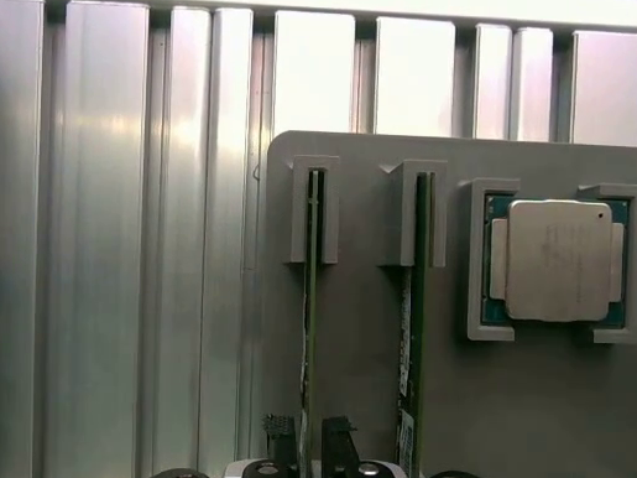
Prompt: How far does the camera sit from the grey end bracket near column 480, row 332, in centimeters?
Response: Estimated at 17.5 centimeters.

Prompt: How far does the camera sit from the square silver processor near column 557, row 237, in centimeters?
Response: Estimated at 17.2 centimeters.

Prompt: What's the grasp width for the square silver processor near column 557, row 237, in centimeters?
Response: About 3.9 centimeters across.

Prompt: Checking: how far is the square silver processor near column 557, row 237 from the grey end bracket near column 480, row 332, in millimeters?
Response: 43 millimeters

